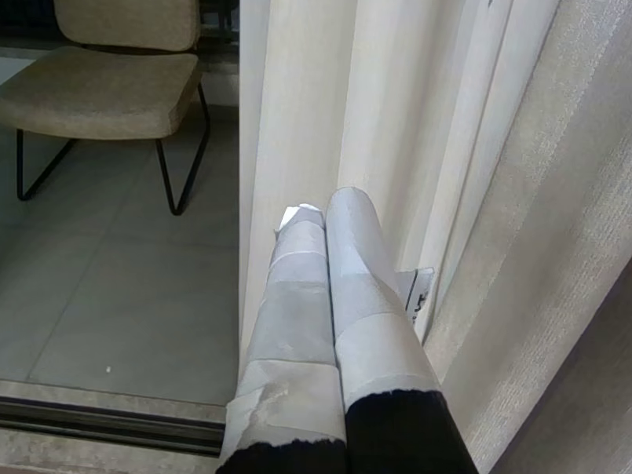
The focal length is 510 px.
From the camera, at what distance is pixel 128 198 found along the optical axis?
1.829m

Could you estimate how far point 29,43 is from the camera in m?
2.110

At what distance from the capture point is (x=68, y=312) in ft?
4.745

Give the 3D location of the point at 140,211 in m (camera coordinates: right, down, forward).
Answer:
(-0.640, -0.091, 1.785)

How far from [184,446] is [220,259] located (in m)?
0.641

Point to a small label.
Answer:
(418, 296)

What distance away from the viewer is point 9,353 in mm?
1328

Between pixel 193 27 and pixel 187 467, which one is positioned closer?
pixel 187 467

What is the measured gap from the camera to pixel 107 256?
1.617 meters

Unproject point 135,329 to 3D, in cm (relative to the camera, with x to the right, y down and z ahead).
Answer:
(-52.9, 27.4, 142.6)

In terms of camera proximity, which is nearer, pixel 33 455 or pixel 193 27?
pixel 33 455

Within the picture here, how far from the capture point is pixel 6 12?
6.983 ft

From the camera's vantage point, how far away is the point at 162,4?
1.790 meters

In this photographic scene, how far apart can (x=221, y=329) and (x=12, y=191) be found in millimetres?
1029

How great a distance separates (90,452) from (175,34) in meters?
1.453

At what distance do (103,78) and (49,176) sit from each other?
18.76 inches

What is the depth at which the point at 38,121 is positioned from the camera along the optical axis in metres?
1.518
